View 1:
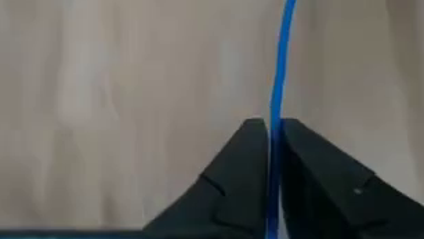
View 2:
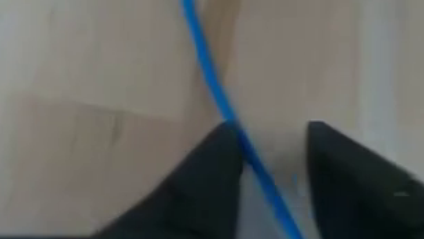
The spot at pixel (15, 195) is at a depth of 3.4 inches.
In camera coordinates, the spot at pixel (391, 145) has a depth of 3.7 inches.
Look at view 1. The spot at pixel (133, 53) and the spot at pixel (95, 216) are 1.6 inches apart.
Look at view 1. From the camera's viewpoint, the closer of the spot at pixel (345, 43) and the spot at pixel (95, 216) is the spot at pixel (95, 216).
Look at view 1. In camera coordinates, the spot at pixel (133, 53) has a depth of 4.5 inches.
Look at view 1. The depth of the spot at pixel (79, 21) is 4.4 inches.
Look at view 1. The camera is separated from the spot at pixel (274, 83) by 4.7 inches.
